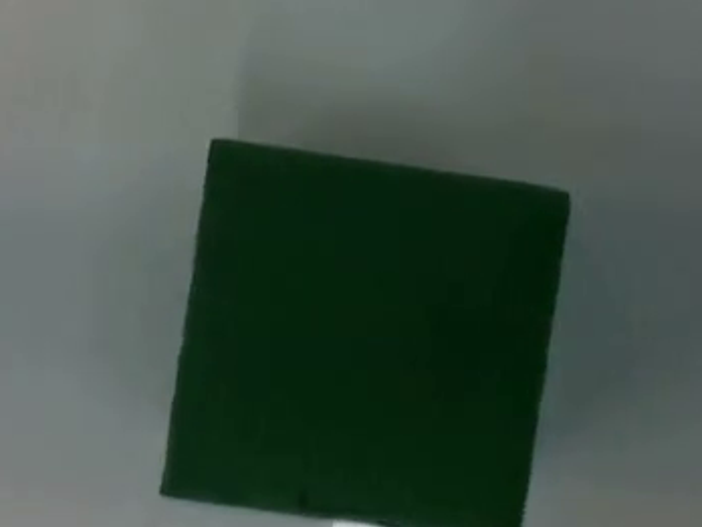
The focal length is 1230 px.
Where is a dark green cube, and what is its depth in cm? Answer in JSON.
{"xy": [374, 301], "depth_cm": 16.6}
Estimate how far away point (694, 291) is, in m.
0.216
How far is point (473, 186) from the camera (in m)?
0.167
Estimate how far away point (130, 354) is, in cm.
21.8
